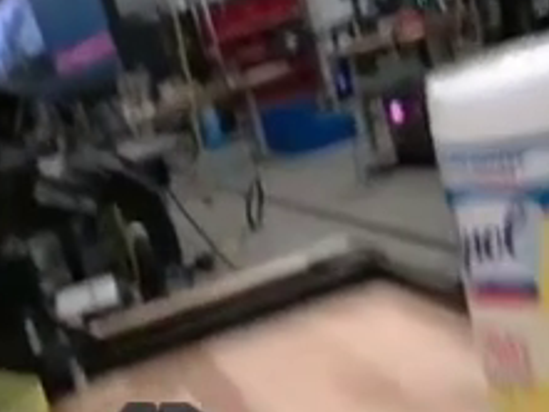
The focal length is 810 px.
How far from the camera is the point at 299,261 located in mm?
898

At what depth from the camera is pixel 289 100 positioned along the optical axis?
20.284 feet

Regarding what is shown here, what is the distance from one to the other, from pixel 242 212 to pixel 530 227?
4921 mm

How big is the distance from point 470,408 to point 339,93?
570.9cm

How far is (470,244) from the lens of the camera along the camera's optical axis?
0.421m

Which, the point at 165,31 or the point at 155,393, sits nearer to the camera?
the point at 155,393

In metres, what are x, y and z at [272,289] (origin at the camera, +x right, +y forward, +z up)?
(-0.005, 0.844, -0.086)

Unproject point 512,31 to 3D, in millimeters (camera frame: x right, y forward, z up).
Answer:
(1285, 5101, 964)

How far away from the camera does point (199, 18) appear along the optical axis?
584.8cm

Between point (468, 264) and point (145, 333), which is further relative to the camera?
point (145, 333)

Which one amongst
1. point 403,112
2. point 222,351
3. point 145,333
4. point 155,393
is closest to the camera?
point 155,393

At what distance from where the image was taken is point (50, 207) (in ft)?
1.977

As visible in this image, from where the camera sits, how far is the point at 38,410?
0.556m

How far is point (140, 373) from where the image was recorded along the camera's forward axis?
0.739 m

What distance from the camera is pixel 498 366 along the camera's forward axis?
0.436 meters

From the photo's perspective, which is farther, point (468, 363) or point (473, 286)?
point (468, 363)

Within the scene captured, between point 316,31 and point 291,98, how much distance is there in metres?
0.487

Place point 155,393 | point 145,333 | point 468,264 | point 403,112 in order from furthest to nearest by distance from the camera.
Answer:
1. point 403,112
2. point 145,333
3. point 155,393
4. point 468,264

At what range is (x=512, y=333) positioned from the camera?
417mm

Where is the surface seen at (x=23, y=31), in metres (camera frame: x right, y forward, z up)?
(-0.375, 1.194, 0.266)

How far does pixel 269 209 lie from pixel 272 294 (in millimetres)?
4457

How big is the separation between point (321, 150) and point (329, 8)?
1.007m

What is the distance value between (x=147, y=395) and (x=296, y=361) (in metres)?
0.129
